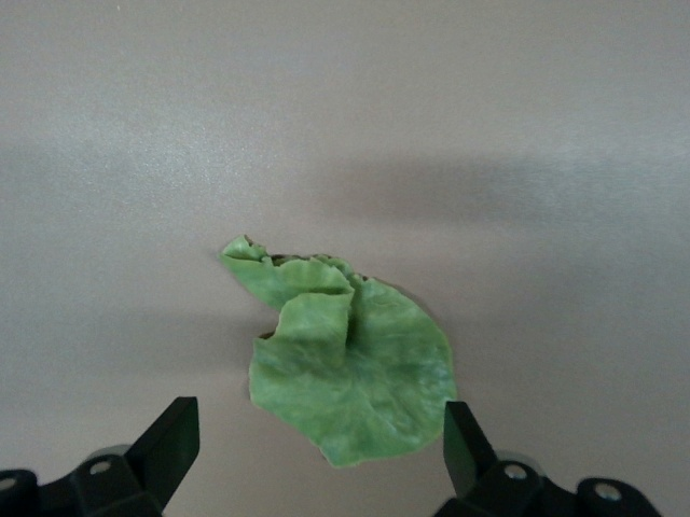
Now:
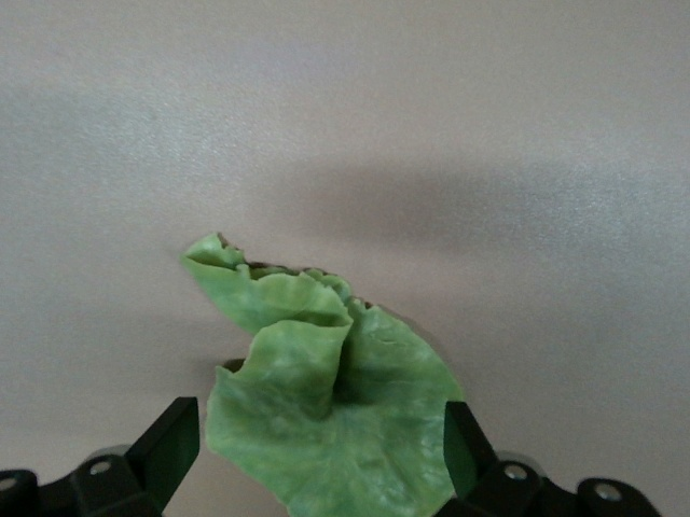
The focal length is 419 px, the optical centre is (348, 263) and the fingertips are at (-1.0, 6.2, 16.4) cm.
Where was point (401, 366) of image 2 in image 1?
[396, 322]
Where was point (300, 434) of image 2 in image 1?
[324, 384]
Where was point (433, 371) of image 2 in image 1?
[421, 323]
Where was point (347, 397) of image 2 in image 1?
[357, 351]
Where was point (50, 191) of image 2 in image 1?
[114, 217]
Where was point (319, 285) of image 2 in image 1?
[326, 266]
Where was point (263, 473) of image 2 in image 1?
[298, 419]
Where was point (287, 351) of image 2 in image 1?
[307, 317]
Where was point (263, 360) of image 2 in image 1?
[290, 326]
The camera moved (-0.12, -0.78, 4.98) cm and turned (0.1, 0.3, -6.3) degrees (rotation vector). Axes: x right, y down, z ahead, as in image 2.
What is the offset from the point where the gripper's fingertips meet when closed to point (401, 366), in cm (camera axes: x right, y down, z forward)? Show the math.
In image 1: (396, 322)
Lens distortion: small
Corrected for the turn = (396, 322) rotated by (-0.1, -0.3, 6.3) degrees = (387, 328)
Shift in y = 328 − 366 = -38 px
Pixels from centre = 328 − 263 = 65 px
Depth = (focal length × move down − pixels from centre × move ahead) ÷ shift = (419 × (-0.78) − 65 × 4.98) ÷ (-38) = (-326.82 − 323.7) ÷ (-38) = -650.52 ÷ (-38) = 17.1 cm
Right of the camera = (x − centre x) × depth ÷ focal length = (401 − 348) × 17.1 ÷ 419 = 2.2 cm
Down from the camera = (y − centre y) × depth ÷ focal length = (366 − 263) × 17.1 ÷ 419 = 4.2 cm
From the fingertips = (right, down, depth) − fingertips = (2.2, 4.2, 17.1) − (-1.0, 6.2, 16.4) = (3.2, -2.0, 0.7) cm
Between the fingers? no
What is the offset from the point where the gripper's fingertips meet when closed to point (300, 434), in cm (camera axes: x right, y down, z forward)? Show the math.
In image 1: (324, 384)
Lens distortion: small
Corrected for the turn = (324, 384) rotated by (-0.1, -0.3, 6.3) degrees = (309, 381)
Shift in y = 381 − 434 = -53 px
Pixels from centre = 381 − 263 = 118 px
Depth = (focal length × move down − pixels from centre × move ahead) ÷ shift = (419 × (-0.78) − 118 × 4.98) ÷ (-53) = (-326.82 − 587.64) ÷ (-53) = -914.46 ÷ (-53) = 17.3 cm
Right of the camera = (x − centre x) × depth ÷ focal length = (300 − 348) × 17.3 ÷ 419 = -2.0 cm
Down from the camera = (y − centre y) × depth ÷ focal length = (434 − 263) × 17.3 ÷ 419 = 7.1 cm
From the fingertips = (right, down, depth) − fingertips = (-2.0, 7.1, 17.3) − (-1.0, 6.2, 16.4) = (-1.0, 0.9, 0.9) cm
Between the fingers? maybe
